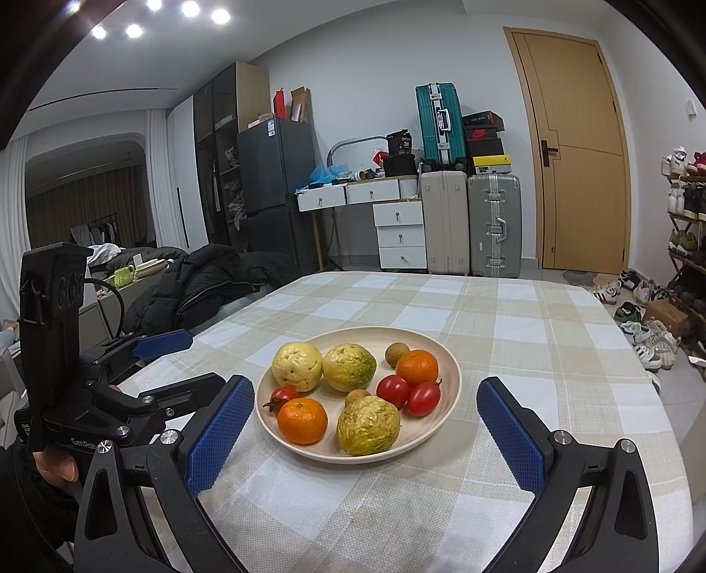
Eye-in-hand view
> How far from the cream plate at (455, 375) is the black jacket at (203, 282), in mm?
Roughly 777 mm.
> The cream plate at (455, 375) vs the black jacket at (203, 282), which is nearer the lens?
The cream plate, I think.
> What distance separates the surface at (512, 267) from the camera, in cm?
The depth is 157.3 cm.
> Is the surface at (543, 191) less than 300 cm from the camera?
yes
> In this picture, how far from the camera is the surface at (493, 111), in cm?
Somewhere near 155.4 cm.
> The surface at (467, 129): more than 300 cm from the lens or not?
no
